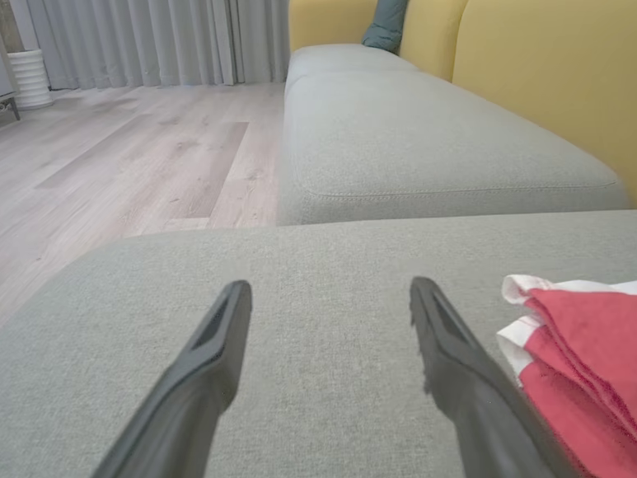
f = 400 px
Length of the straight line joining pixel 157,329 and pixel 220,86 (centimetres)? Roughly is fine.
358 cm
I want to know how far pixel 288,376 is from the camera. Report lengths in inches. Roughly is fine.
10 in
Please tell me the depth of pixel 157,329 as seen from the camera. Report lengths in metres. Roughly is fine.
0.29 m
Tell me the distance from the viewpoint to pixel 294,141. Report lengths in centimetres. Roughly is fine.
84 cm
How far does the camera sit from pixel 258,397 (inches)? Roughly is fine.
9 in
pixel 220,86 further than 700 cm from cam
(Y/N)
N
